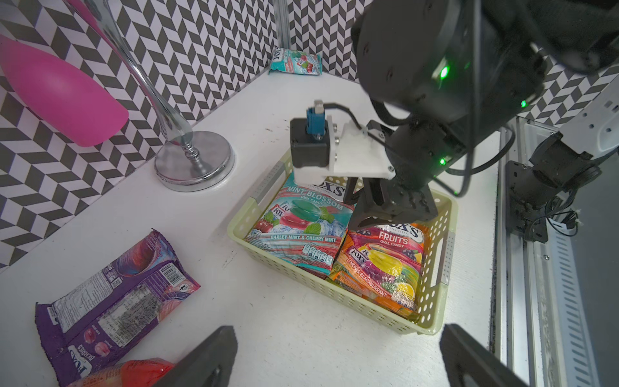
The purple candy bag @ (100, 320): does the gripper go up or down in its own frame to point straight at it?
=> down
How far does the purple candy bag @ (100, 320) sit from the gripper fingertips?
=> 36.5 cm
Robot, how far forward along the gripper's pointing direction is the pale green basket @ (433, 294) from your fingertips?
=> 13.5 cm
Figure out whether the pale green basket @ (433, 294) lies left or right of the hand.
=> right
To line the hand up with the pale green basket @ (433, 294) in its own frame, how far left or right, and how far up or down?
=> right: 13.4 cm, down: 12.9 cm
